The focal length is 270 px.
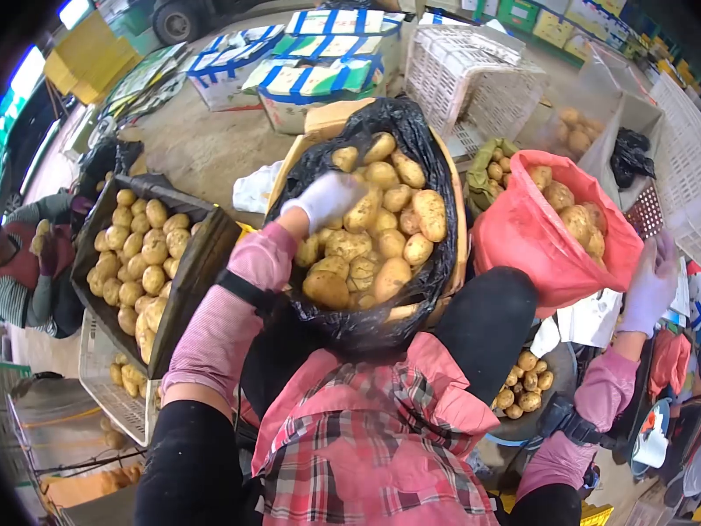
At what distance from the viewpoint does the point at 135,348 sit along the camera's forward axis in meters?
0.458

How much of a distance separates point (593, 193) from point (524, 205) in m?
0.217

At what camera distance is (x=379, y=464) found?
0.692ft

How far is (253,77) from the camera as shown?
2.493 ft

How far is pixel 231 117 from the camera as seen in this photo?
1.150m

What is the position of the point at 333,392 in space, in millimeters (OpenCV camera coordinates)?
(-30, 210, 403)

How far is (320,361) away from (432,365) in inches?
8.59

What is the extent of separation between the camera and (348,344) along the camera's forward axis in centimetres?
51.0

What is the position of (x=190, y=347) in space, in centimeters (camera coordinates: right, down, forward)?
(-18.0, 8.9, 25.1)

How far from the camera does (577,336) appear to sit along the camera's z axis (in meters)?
0.589

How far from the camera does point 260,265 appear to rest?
0.310m

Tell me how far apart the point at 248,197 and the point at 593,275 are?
1.042 metres

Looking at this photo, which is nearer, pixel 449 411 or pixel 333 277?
pixel 449 411

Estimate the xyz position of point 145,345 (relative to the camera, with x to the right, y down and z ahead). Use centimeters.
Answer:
(-44.3, 16.3, 43.1)

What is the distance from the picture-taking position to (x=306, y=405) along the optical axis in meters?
0.391

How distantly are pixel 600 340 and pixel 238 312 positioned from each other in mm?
938

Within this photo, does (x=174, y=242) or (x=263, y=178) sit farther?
(x=263, y=178)

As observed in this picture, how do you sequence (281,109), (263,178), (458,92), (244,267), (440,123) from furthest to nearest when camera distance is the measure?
1. (263,178)
2. (281,109)
3. (440,123)
4. (458,92)
5. (244,267)

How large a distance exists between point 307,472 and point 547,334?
2.452 ft

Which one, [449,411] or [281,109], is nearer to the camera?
[449,411]

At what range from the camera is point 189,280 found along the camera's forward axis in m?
0.477

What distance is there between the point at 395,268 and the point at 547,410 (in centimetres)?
40.2

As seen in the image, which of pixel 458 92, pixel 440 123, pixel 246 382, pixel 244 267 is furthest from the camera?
pixel 440 123
